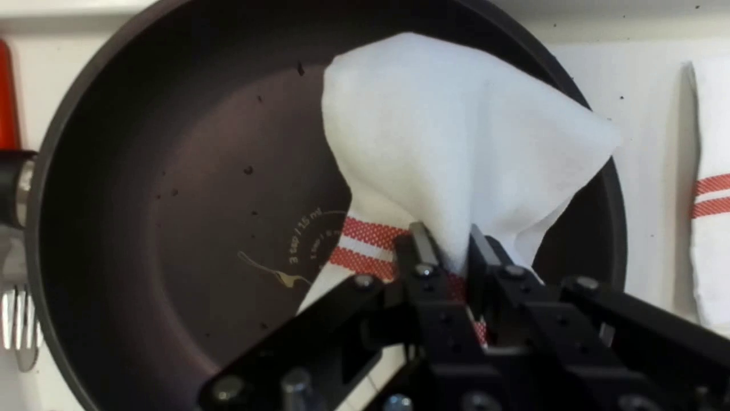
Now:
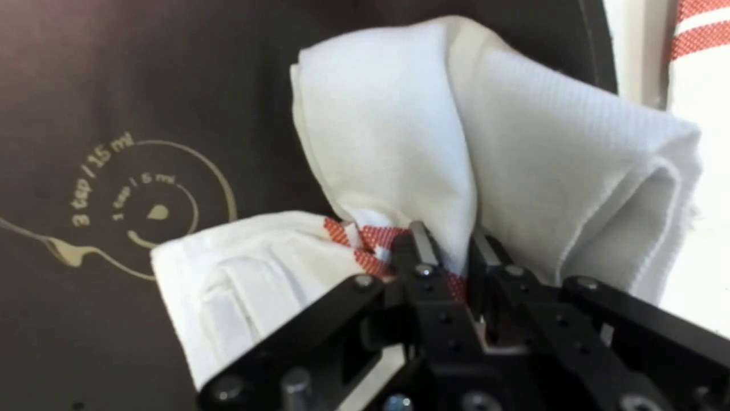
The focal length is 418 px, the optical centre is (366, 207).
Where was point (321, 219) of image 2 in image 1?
hidden
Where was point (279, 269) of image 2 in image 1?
hidden
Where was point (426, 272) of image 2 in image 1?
on the gripper
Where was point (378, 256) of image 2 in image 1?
hidden
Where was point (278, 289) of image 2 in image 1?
hidden
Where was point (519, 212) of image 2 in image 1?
hidden
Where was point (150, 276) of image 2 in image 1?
hidden
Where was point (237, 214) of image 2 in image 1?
hidden
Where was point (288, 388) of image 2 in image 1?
on the gripper
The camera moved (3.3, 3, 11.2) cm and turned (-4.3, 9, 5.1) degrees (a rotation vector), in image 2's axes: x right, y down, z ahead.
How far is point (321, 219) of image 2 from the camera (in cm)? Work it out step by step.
In image 1: hidden, so can't triangulate
Depth by eye ≈ 16.6 cm
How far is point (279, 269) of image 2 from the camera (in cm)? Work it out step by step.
In image 1: hidden, so can't triangulate
Depth by eye ≈ 15.8 cm
